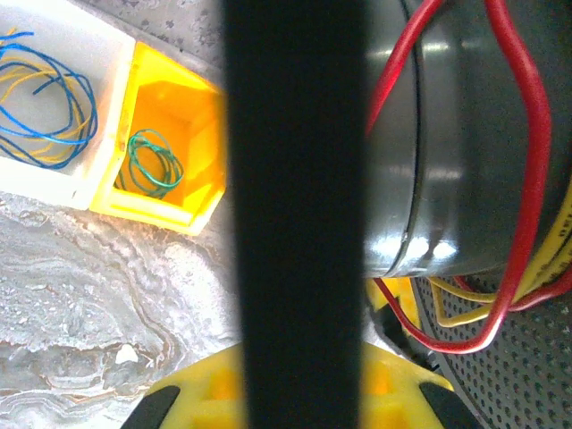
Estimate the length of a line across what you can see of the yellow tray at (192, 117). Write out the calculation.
Physical size ~ 18.4 cm
Edges: (149, 224), (193, 73)
Size in the image = sqrt((193 - 149)**2 + (224 - 73)**2) = 157 px
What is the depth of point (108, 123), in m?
0.32
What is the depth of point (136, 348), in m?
0.36
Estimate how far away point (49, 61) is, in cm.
33.0
